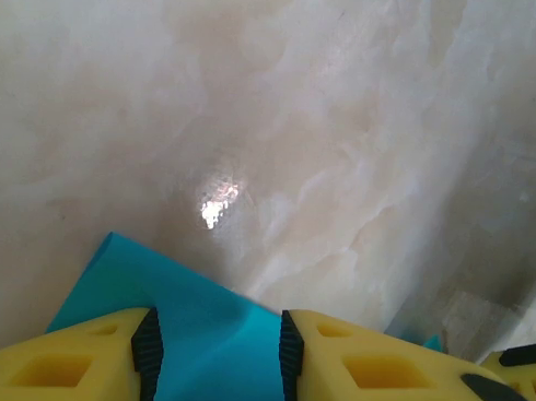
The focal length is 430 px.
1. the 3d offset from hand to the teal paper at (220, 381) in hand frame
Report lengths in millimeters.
right by 1 millimeter, down by 20 millimeters, forward by 2 millimeters
